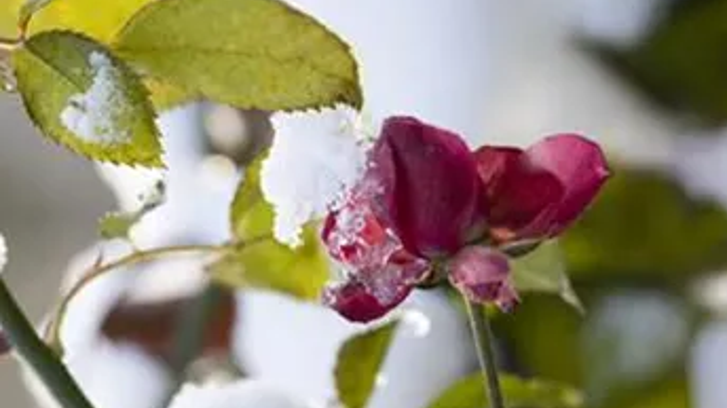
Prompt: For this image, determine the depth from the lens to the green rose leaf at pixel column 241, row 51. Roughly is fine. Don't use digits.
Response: forty-four centimetres

